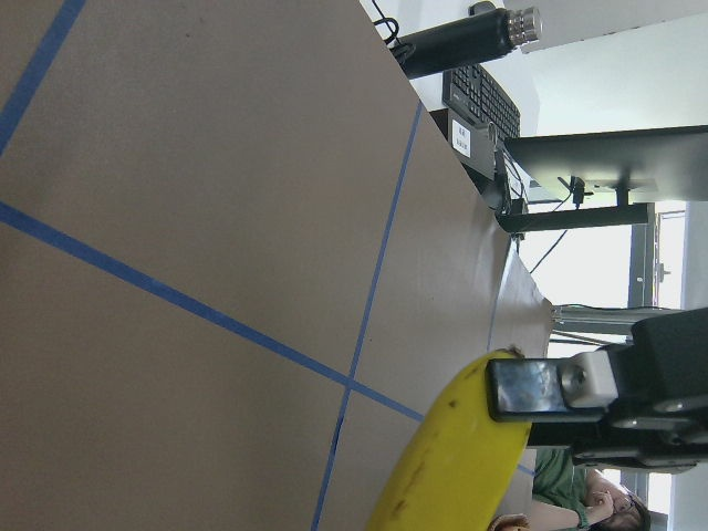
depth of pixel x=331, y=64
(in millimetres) 537 millimetres
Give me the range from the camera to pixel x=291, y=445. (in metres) 0.48 metres
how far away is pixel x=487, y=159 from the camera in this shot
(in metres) 1.03 metres
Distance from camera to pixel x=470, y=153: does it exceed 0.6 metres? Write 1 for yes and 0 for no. 1
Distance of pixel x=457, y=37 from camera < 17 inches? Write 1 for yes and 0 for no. 0
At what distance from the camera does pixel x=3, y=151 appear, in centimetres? 29 centimetres
